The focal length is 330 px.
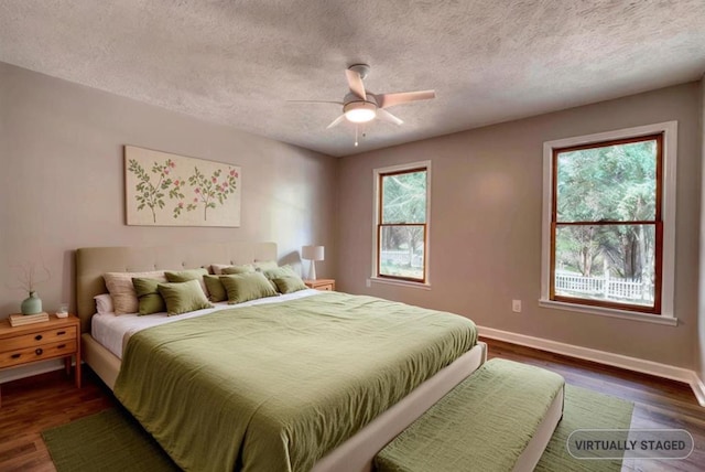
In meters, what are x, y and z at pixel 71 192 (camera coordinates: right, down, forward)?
(-2.51, -0.39, 2.91)

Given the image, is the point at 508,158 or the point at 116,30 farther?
the point at 508,158

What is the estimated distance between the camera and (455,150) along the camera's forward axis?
420cm

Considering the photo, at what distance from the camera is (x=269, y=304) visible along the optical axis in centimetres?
302

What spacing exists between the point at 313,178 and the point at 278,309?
9.02 ft

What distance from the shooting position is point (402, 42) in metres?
2.21

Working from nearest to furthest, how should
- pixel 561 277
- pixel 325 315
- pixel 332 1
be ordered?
pixel 332 1 < pixel 325 315 < pixel 561 277

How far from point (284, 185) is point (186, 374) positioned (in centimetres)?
335

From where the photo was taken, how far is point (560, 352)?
3.46m

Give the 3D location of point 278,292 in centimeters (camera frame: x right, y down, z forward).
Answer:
(-83, 63, 364)

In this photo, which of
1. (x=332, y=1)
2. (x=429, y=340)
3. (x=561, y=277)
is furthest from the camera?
(x=561, y=277)

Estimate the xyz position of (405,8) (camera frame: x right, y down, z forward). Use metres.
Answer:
(0.31, -1.31, 1.88)

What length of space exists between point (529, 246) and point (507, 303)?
0.72 m

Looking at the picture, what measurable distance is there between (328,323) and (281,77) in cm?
204

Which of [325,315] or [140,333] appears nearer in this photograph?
[140,333]

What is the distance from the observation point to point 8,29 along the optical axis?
2135mm

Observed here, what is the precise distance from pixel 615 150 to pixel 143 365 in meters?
4.36

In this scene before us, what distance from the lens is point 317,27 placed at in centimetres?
206

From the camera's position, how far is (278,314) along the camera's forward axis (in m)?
2.70

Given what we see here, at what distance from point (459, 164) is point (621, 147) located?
160cm

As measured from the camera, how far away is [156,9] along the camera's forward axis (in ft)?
6.30

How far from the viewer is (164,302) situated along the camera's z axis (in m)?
2.84

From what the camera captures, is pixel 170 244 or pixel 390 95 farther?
pixel 170 244
